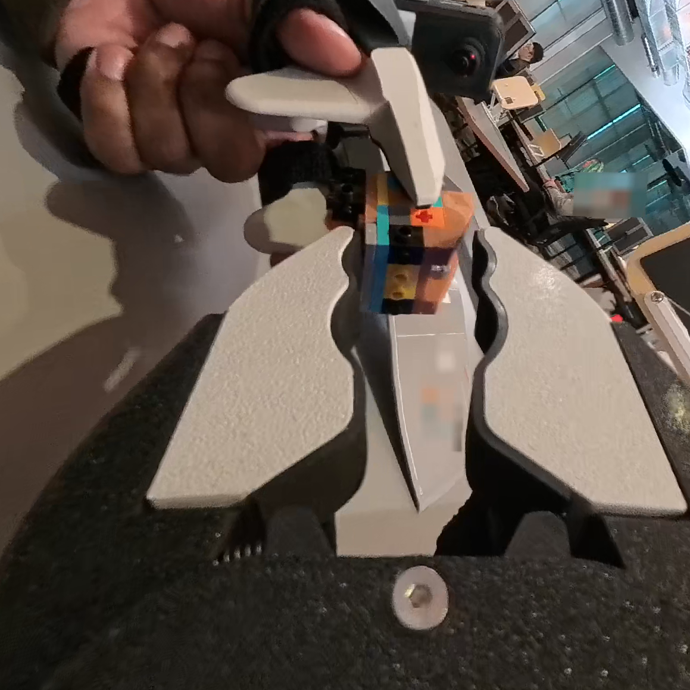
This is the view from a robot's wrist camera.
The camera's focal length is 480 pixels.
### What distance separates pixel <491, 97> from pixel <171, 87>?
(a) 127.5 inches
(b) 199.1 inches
a

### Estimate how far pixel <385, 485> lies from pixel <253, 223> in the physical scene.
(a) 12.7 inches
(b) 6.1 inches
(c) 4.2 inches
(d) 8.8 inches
b

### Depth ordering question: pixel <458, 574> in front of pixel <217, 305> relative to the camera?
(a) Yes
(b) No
a

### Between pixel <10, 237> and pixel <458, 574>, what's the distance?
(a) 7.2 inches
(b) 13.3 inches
a

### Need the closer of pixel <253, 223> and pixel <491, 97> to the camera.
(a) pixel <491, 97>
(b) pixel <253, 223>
b

